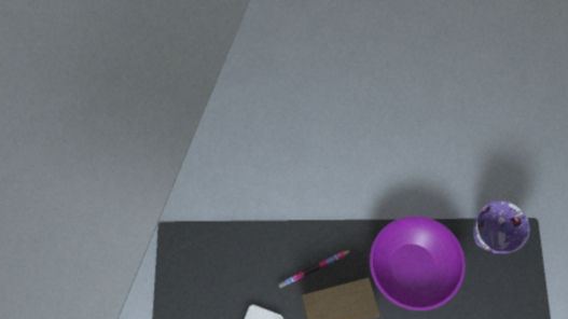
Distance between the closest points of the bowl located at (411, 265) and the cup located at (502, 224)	3.1 centimetres
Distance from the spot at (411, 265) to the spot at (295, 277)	20.6 centimetres
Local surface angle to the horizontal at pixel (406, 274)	0 deg
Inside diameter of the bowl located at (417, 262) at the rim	15.3 centimetres
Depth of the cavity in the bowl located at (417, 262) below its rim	4.2 centimetres
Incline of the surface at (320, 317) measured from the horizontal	0 deg
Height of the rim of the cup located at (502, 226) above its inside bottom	6.9 centimetres
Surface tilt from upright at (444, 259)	51 deg
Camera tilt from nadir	19 deg
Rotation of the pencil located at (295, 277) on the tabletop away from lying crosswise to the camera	26 deg
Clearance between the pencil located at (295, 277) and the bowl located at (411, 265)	4.8 centimetres
